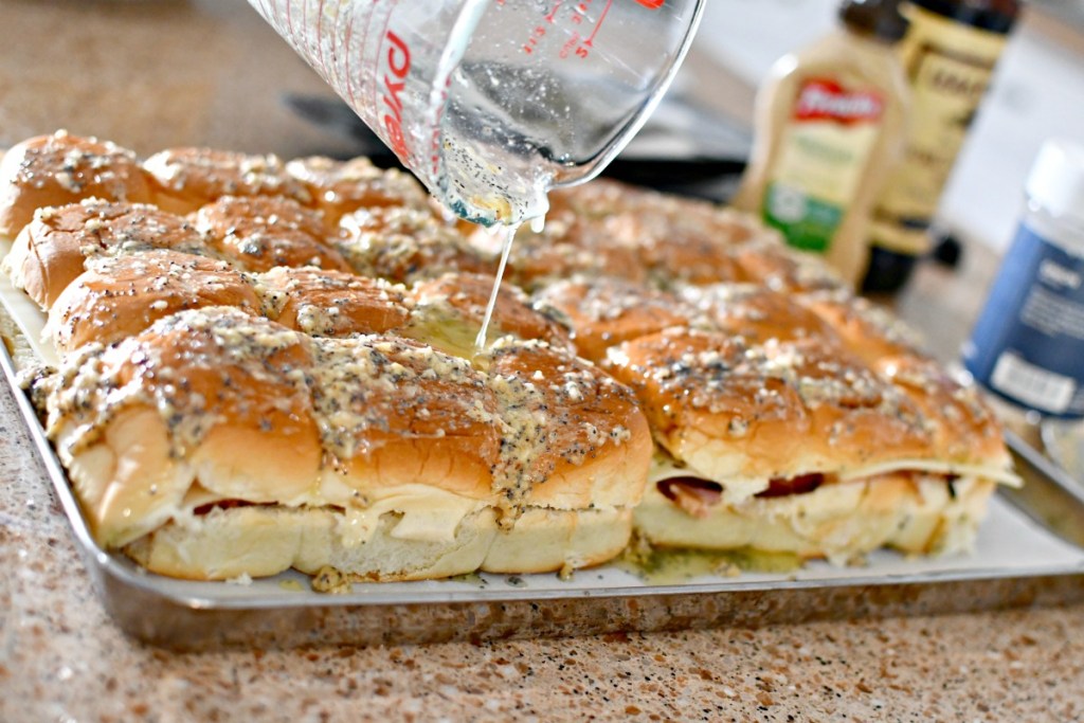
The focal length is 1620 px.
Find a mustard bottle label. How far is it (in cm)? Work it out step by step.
Location: (820, 161)
Edges: (793, 245), (847, 89)
Apparent size = √((847 − 793)² + (245 − 89)²) = 165 px
Actual size ≈ 8.8 cm
Distance = focal length × actual size ÷ apparent size = 1620 × 8.8 ÷ 165 = 86.4 cm
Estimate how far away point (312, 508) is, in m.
0.537
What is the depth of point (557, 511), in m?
0.574
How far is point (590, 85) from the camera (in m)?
0.593
